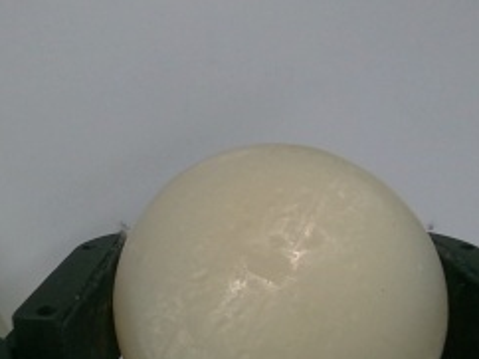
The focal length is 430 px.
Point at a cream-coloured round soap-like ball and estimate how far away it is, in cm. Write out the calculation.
Position in the image: (282, 294)
Endpoints: (115, 308), (446, 308)
Apparent span = 446 - 115 = 331 px
Actual span ≈ 5.9 cm
Depth = focal length · actual span / apparent span = 430 · 5.9 / 331 = 7.7 cm
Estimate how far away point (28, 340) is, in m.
0.066
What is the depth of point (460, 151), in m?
0.206
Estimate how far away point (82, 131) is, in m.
0.215
